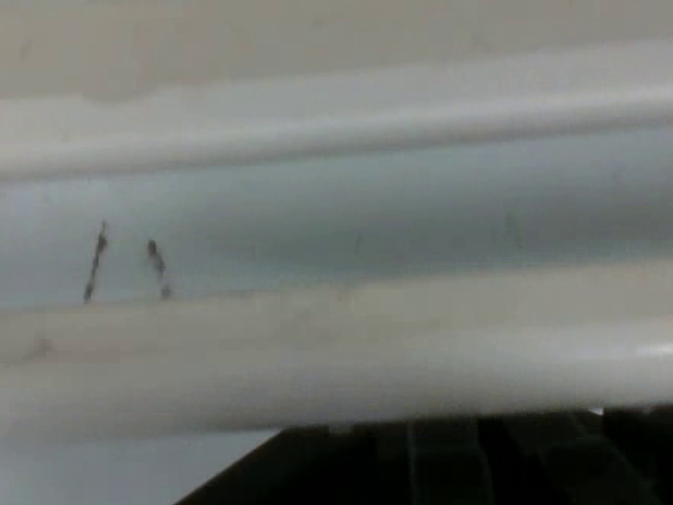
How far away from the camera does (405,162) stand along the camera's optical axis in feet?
0.85

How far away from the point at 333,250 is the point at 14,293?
0.280 ft

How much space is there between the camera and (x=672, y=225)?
0.821 feet

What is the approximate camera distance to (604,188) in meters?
0.26

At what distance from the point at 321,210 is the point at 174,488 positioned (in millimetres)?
83

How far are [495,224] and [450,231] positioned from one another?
1.2cm

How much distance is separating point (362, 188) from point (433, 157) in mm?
22

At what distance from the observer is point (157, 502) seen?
0.22 m

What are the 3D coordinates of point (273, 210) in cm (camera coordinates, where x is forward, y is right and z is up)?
(24.6, -1.7, 1.1)

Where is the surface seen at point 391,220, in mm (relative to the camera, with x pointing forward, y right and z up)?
(256, 15, 9)

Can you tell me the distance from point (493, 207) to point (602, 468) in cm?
14.1

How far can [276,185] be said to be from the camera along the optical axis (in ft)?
0.82

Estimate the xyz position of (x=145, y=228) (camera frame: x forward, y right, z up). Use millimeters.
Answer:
(242, -50, 6)

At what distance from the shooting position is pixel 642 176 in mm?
254

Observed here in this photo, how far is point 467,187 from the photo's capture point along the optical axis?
0.845ft

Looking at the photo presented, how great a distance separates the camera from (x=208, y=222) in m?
0.24

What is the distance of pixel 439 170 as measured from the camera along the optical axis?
25.9 centimetres

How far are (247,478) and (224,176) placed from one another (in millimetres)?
130
